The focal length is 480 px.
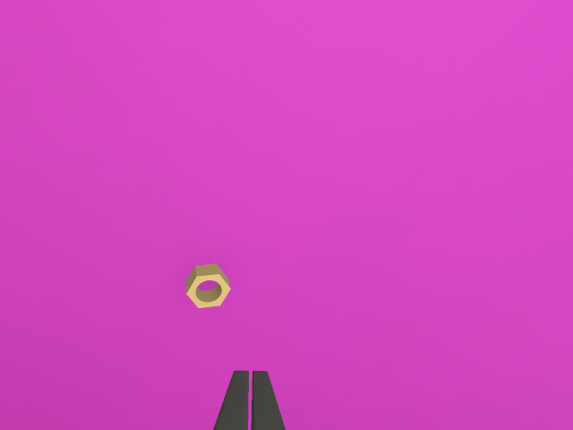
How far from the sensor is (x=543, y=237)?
0.643 feet

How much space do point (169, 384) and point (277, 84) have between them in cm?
11.8

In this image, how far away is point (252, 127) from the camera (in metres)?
0.145

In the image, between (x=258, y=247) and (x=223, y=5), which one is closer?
(x=223, y=5)

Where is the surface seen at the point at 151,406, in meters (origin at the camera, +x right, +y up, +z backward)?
(-0.052, -0.074, -0.184)

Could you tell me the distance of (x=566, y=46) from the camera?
161mm

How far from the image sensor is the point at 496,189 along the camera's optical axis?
0.179 m

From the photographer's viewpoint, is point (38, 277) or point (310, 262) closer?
point (38, 277)

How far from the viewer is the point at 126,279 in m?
0.157

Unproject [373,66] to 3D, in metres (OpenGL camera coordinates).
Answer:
(0.026, 0.045, -0.147)

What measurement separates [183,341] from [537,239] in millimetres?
143

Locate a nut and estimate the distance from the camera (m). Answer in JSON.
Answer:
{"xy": [212, 294], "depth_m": 0.165}

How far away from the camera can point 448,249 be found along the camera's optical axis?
0.612 ft

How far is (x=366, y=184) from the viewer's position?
0.540ft

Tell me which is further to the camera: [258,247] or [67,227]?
[258,247]

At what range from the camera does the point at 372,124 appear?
0.509ft

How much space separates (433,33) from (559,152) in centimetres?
7.0

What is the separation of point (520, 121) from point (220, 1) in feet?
0.356
